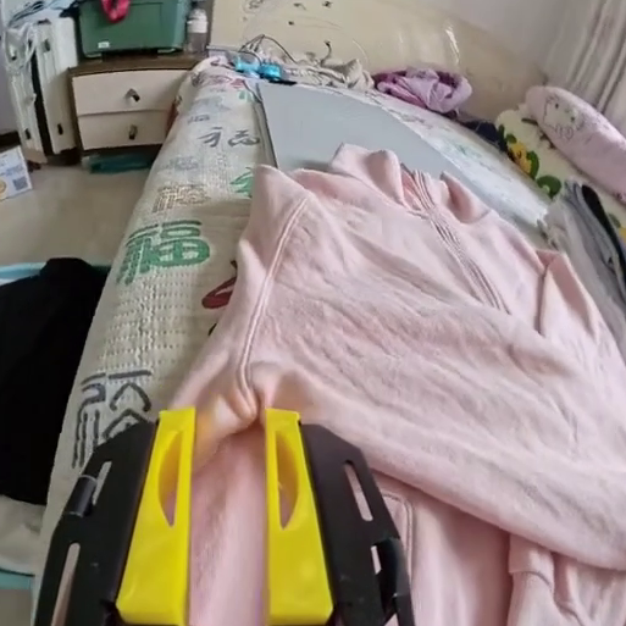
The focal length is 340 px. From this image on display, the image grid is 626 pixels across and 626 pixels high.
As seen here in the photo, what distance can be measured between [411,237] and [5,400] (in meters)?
0.593

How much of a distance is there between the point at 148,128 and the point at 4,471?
5.261 ft

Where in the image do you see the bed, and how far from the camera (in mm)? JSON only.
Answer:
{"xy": [165, 260], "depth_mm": 328}

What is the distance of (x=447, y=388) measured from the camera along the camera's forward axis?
0.239 m

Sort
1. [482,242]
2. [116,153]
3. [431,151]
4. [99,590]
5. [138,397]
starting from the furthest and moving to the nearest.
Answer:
[116,153] > [431,151] > [482,242] > [138,397] > [99,590]

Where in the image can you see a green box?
(128, 22)

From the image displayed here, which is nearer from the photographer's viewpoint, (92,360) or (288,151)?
(92,360)

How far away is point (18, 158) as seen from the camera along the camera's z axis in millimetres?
1163

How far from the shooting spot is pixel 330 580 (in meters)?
0.058

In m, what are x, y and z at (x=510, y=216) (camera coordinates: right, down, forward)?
(0.471, -0.246, 0.765)

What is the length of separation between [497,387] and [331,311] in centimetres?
14.4

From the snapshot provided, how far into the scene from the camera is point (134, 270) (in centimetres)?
32.1

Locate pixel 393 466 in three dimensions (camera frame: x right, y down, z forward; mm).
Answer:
(49, 83, 180)

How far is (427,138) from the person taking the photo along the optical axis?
113.6cm

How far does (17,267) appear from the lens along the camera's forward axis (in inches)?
20.99

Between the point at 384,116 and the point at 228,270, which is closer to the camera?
the point at 228,270

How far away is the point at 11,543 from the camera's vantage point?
0.829 feet

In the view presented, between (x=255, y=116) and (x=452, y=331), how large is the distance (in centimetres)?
76.3

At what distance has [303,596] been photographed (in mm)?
52
